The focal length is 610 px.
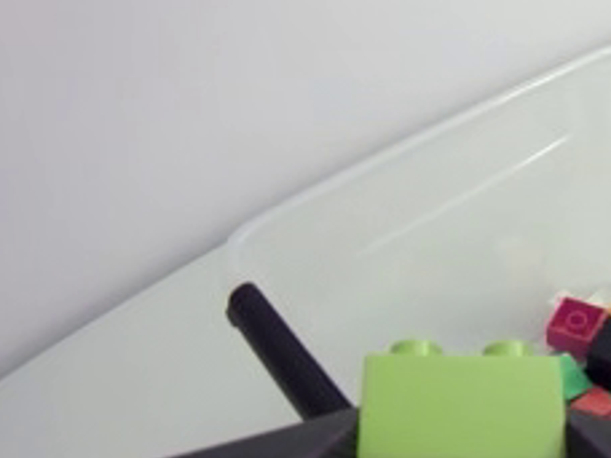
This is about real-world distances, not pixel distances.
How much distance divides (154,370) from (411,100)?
0.37 metres

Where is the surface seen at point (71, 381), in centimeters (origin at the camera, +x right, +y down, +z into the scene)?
(-21.3, 12.8, 49.9)

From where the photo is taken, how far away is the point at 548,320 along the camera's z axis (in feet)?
1.28

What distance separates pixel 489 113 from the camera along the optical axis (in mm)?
306

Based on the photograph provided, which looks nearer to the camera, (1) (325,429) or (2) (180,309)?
(1) (325,429)

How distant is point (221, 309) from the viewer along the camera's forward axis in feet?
1.68

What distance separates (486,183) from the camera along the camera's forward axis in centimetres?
32.0

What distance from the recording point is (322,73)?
0.57 m

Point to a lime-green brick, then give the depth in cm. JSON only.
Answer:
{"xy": [462, 411], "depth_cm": 9.2}

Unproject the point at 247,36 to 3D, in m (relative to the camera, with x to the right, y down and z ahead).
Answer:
(-0.056, -0.169, 0.520)

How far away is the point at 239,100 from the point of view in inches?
21.39

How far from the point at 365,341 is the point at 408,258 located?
0.05 m

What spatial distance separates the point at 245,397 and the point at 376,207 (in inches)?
8.13

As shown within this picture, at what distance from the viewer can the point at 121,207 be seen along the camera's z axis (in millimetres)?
538

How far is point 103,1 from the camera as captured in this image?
45.0cm

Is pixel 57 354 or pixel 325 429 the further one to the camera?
pixel 57 354

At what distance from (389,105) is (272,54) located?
0.481 feet

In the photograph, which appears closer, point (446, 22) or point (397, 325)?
point (397, 325)

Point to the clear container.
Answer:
[513, 199]
